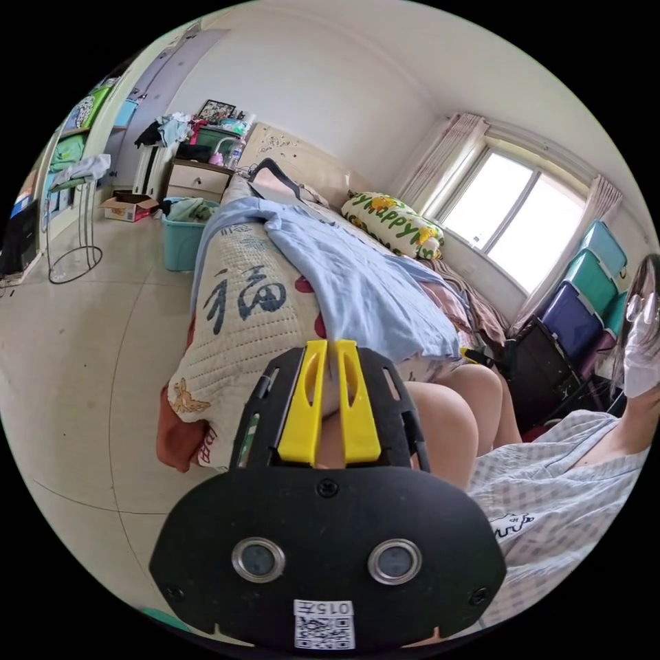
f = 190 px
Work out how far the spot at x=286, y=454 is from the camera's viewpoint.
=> 6.0 cm
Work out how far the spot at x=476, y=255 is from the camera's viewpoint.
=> 152.4 cm
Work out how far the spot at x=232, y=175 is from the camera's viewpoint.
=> 113.1 cm
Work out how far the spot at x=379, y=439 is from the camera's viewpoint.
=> 6.4 cm
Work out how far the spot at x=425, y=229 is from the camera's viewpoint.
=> 144.5 cm
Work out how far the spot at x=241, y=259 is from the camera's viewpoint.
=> 23.8 cm
